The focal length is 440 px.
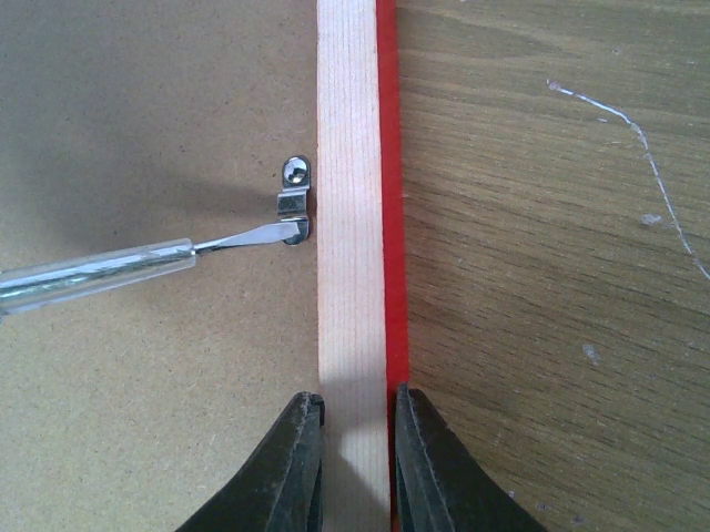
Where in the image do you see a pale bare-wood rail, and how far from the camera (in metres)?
(350, 278), 0.092 metres

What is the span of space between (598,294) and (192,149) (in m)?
0.111

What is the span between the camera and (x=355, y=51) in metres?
0.100

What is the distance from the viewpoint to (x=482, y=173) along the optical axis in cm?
10.6

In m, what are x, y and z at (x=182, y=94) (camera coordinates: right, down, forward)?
(-0.051, -0.051, 0.127)

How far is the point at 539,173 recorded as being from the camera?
10.2 centimetres

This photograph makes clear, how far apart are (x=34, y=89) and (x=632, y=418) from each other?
0.201m

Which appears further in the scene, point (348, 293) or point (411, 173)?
point (411, 173)

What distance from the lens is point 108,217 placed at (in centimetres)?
12.9

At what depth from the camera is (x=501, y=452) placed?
9.6 cm

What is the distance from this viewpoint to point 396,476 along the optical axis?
84mm

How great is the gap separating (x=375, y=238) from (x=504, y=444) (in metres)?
0.054

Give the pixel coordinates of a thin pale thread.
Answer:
(632, 123)

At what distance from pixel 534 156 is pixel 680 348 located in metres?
0.051

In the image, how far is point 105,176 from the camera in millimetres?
132

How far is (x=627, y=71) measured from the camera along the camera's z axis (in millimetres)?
98

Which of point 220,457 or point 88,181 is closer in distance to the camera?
point 220,457

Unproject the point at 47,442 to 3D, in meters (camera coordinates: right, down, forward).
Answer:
(-0.090, 0.051, 0.125)
